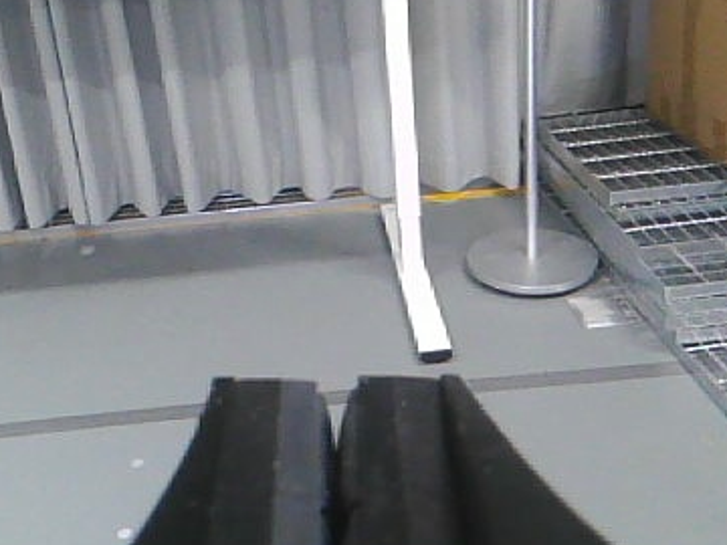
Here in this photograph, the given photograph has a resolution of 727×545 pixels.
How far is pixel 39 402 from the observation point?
1.81 metres

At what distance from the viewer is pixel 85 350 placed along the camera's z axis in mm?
1955

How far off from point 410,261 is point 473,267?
137 millimetres

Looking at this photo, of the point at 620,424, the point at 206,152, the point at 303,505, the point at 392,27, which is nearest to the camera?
the point at 303,505

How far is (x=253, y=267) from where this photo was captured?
221.9 cm

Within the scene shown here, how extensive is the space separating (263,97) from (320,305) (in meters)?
0.59

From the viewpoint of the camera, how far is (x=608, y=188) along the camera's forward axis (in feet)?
6.49

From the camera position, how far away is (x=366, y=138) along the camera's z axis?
2397mm

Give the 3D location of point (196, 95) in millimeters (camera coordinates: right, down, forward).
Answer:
(-395, -418, 2334)

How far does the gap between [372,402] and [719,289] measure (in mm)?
1762

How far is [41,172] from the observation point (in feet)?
7.75

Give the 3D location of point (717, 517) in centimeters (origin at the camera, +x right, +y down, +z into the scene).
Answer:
(49.2, 33.9, 145.5)

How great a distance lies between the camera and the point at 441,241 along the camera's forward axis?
2.27 metres

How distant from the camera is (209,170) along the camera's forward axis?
242.7 cm

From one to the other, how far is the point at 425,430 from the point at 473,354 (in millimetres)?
1760

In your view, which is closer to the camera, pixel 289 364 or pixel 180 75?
pixel 289 364

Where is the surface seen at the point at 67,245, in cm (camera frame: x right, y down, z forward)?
(-71.0, -6.5, 239.1)

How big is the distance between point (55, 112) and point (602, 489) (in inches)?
57.90

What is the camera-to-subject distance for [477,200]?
245.9 cm

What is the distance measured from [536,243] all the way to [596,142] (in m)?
0.30

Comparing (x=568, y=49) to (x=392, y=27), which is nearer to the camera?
(x=392, y=27)

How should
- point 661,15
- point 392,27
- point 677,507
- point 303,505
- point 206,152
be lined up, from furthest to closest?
point 206,152
point 661,15
point 392,27
point 677,507
point 303,505

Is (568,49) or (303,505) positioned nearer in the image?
(303,505)
